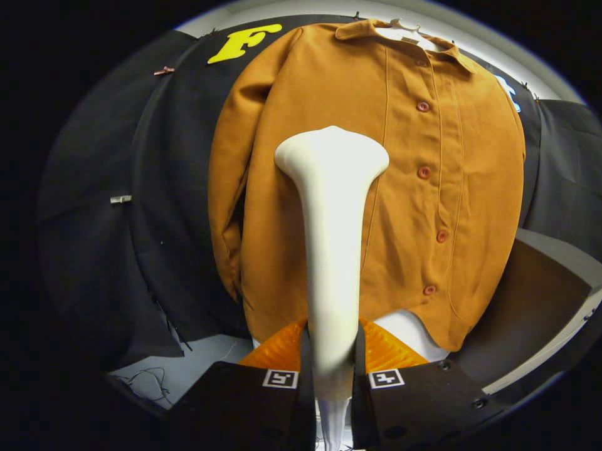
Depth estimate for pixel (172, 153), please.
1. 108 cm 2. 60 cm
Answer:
2
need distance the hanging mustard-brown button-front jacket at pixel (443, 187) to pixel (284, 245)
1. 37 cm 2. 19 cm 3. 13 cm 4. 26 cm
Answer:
2
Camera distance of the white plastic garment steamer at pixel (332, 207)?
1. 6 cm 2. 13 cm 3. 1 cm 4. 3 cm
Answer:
2
